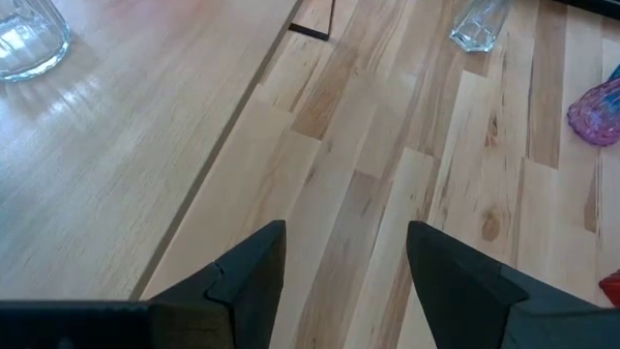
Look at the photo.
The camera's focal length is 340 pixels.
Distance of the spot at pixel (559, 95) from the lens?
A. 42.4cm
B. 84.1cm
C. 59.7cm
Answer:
A
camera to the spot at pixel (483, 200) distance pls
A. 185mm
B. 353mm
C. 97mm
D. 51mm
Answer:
B
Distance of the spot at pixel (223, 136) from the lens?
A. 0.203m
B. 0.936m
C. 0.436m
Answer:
A
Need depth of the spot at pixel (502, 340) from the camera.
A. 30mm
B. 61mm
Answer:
B
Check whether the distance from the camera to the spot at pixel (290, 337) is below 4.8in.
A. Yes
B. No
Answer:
B
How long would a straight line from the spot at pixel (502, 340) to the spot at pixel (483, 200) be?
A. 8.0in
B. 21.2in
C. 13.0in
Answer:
C
